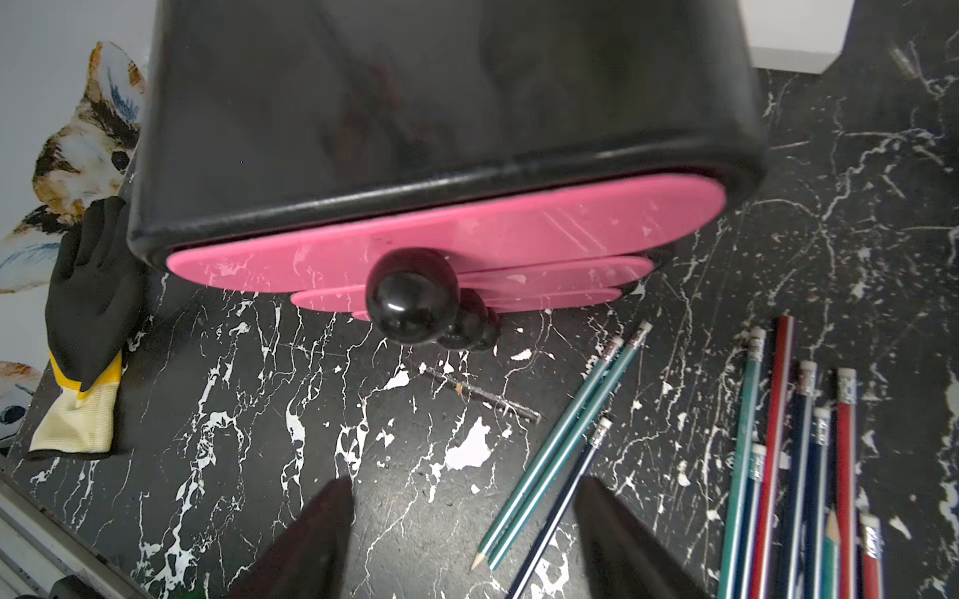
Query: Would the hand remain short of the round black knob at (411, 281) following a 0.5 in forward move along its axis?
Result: Yes
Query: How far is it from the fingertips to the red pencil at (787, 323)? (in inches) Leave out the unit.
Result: 9.1
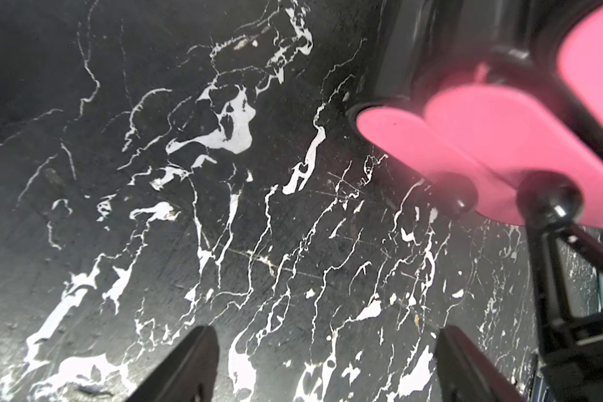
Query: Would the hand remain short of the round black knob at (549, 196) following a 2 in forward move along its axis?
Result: Yes
